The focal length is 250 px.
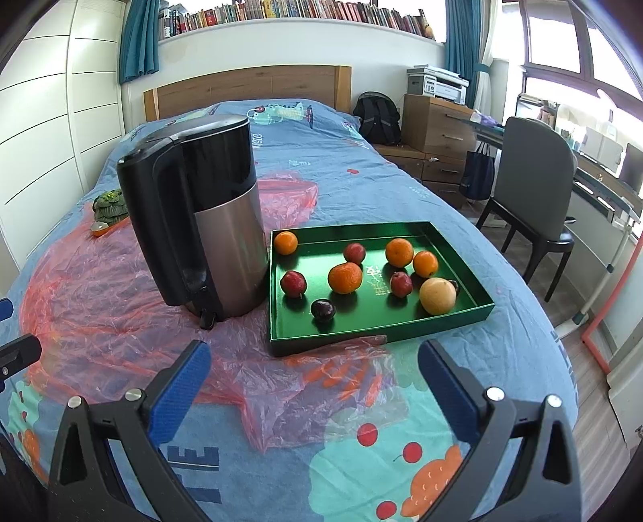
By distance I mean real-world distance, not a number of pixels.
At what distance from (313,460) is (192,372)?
0.518ft

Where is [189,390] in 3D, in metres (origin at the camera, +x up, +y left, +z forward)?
(-0.050, 0.052, 0.084)

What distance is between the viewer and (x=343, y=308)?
317mm

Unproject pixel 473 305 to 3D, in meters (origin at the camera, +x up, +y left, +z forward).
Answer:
(-0.053, -0.234, 0.308)

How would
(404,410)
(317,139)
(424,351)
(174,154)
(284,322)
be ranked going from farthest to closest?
(317,139) → (284,322) → (404,410) → (174,154) → (424,351)

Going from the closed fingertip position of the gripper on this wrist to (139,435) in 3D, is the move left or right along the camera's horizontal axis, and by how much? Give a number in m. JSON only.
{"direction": "left", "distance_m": 0.050}

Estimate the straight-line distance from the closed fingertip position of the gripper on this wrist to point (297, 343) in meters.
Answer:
0.129

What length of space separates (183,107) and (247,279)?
1.809 meters

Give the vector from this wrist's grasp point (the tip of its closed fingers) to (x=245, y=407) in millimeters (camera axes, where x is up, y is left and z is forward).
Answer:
(-94, 66, 72)

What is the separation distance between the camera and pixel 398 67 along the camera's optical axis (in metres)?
1.345

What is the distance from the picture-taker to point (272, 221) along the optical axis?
43.6cm

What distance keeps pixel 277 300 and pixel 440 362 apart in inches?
10.43

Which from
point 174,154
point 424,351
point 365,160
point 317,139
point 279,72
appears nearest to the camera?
point 424,351

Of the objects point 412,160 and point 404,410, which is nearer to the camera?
point 404,410

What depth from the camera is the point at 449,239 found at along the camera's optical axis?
1.422 feet

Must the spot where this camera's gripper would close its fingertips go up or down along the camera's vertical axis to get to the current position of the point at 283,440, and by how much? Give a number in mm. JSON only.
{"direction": "down", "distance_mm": 118}

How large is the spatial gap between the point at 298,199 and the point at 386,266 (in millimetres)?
278

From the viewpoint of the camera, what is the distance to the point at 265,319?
302mm

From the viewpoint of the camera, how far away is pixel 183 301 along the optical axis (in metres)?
0.206

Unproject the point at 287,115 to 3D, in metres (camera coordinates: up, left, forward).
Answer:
(0.845, 0.147, 1.157)

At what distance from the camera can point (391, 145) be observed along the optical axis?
5.081 feet

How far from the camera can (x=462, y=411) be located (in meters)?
0.063

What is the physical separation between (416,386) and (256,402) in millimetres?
164

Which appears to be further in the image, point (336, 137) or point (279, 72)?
point (279, 72)

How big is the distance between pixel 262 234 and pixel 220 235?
7.3cm

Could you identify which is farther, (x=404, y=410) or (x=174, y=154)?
(x=404, y=410)

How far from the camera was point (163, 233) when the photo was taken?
16.5 cm
